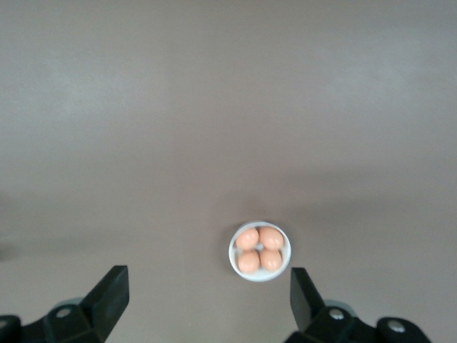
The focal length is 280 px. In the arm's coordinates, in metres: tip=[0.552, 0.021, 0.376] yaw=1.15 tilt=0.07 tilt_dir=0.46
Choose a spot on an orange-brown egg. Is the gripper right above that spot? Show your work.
Orange-brown egg: pixel (246, 241)
Where the gripper would land: (212, 172)
Offset right in the picture ~ 0.061 m
Offset up in the picture ~ -0.124 m
Picture right, in the arm's axes = (cos(yaw), sin(yaw)) = (cos(1.15), sin(1.15)) = (0.408, 0.913)
Picture up, in the arm's axes = (-sin(yaw), cos(yaw)) = (-0.913, 0.408)
Move = offset right * picture right + offset up * picture up = 0.061 * (0.408, 0.913) + (-0.124) * (-0.913, 0.408) = (0.138, 0.005) m
Target = tip + move = (0.552, 0.021) + (0.138, 0.005) = (0.690, 0.026) m
Distance to move = sqrt(0.138**2 + 0.005**2) = 0.138 m
Lined up (within 0.02 m)? 0.138 >= 0.02, so no
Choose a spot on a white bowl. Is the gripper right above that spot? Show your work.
White bowl: pixel (262, 275)
Where the gripper would land: (212, 172)
Offset right in the picture ~ 0.092 m
Offset up in the picture ~ -0.199 m
Picture right, in the arm's axes = (cos(yaw), sin(yaw)) = (cos(1.15), sin(1.15)) = (0.408, 0.913)
Picture up, in the arm's axes = (-sin(yaw), cos(yaw)) = (-0.913, 0.408)
Move = offset right * picture right + offset up * picture up = 0.092 * (0.408, 0.913) + (-0.199) * (-0.913, 0.408) = (0.219, 0.003) m
Target = tip + move = (0.552, 0.021) + (0.219, 0.003) = (0.771, 0.024) m
Distance to move = sqrt(0.219**2 + 0.003**2) = 0.219 m
Lined up (within 0.02 m)? 0.219 >= 0.02, so no
